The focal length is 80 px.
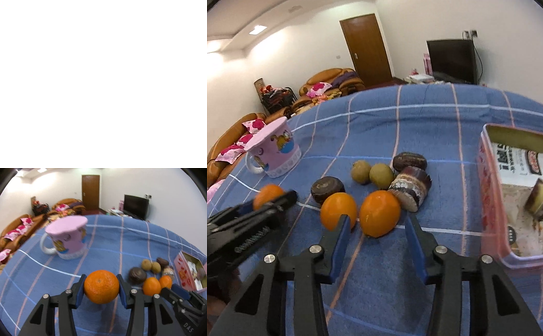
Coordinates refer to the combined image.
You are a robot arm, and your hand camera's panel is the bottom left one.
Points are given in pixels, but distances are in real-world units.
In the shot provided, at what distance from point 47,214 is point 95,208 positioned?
248.9 cm

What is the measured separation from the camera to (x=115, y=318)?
0.095m

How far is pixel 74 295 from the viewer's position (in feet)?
0.241

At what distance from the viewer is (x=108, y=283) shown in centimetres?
8.8

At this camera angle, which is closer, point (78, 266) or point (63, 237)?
point (63, 237)

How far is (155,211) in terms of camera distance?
40.18 inches

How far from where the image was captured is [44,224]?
1293 millimetres

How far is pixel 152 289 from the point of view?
0.105 metres

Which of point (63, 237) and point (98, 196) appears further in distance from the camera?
point (98, 196)

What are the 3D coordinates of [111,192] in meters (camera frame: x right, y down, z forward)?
(0.389, -2.435, 2.258)

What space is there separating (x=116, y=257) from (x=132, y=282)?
77mm

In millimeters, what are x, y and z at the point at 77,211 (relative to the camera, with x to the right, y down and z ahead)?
(-889, -1719, 2552)

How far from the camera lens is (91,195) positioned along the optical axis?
122.38 inches

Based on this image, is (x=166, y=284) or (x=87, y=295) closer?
(x=87, y=295)

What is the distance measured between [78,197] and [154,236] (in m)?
4.138

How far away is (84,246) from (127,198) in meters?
1.942

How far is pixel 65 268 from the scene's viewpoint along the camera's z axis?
0.163 meters
